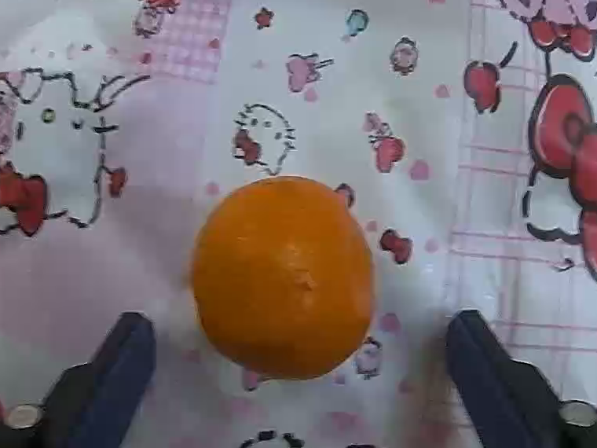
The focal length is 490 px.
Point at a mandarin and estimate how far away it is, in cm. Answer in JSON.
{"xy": [282, 260], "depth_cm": 9.1}
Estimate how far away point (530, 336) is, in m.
0.115
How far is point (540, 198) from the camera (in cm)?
12.0
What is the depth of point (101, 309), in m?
0.126
